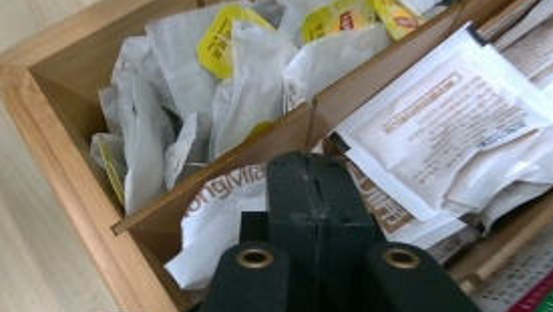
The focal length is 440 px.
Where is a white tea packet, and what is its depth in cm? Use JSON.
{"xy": [461, 103], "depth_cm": 16.0}
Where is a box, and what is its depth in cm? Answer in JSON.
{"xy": [51, 73], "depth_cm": 15.6}
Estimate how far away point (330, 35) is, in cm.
16.9
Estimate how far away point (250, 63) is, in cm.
15.5
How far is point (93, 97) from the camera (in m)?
0.178
